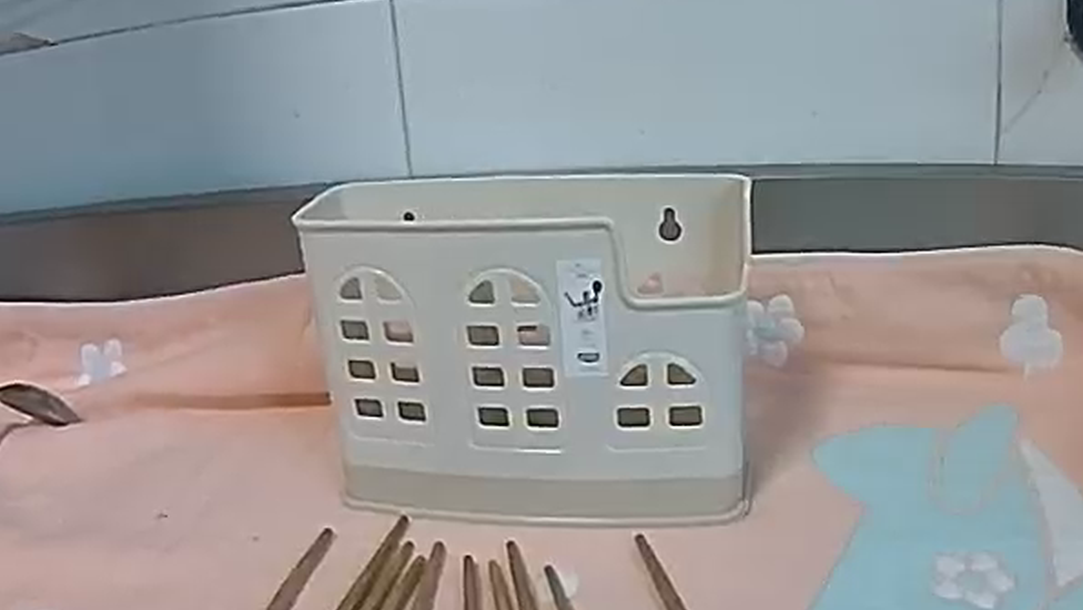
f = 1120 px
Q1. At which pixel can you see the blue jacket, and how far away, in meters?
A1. I'd need a view that shows the blue jacket, and this one doesn't.

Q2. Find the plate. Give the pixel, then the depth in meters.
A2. This image doesn't seem to have a plate in it.

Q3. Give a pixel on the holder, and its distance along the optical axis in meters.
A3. (530, 355), 0.472 m

